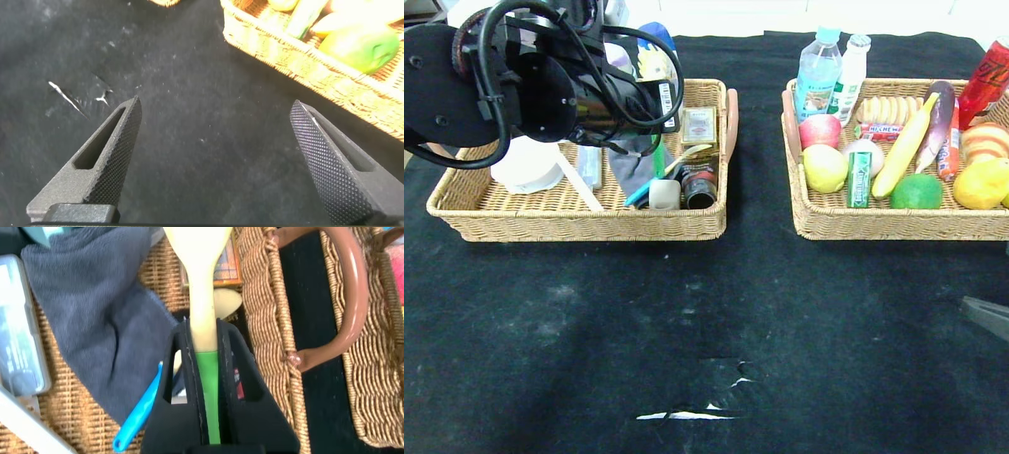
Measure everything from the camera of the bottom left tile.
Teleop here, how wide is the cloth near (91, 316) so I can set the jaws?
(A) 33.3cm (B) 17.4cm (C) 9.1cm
(C)
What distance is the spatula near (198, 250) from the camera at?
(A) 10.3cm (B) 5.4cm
(A)
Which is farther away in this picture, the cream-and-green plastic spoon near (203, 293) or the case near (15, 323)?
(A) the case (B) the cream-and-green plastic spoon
(A)
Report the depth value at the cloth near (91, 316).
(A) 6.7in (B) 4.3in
(A)
